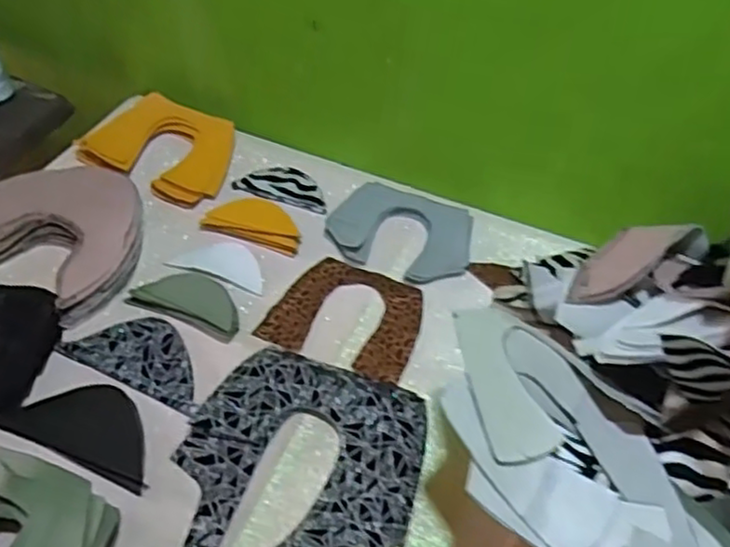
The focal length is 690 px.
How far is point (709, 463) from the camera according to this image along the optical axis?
48.8 centimetres

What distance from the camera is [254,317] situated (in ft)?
2.189

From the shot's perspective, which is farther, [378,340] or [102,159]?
[102,159]

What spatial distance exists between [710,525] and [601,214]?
36.5 cm

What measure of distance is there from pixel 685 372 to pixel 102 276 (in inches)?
20.72

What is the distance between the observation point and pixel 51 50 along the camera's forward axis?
0.903 meters

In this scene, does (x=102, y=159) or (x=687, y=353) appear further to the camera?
(x=102, y=159)

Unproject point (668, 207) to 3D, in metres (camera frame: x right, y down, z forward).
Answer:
(0.317, -0.069, 0.718)

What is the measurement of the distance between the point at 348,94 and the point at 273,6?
0.389 ft

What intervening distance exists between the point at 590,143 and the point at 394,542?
42.1 centimetres

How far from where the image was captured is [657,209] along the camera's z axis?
28.22 inches

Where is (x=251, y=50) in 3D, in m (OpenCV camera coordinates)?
(-0.126, -0.248, 0.761)

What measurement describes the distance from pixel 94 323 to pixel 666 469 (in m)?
0.509

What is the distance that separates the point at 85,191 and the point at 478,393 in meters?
0.503

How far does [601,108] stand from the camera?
65.3 centimetres

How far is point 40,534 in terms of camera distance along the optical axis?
490mm

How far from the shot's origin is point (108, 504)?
51.4cm

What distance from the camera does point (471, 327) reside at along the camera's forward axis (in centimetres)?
49.3

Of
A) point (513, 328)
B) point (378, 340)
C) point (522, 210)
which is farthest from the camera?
point (522, 210)

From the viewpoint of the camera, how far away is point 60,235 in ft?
2.356

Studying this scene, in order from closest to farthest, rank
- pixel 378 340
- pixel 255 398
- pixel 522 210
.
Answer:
pixel 255 398
pixel 378 340
pixel 522 210

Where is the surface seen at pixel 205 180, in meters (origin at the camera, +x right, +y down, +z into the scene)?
(-0.185, -0.107, 0.793)

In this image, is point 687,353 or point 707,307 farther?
point 707,307
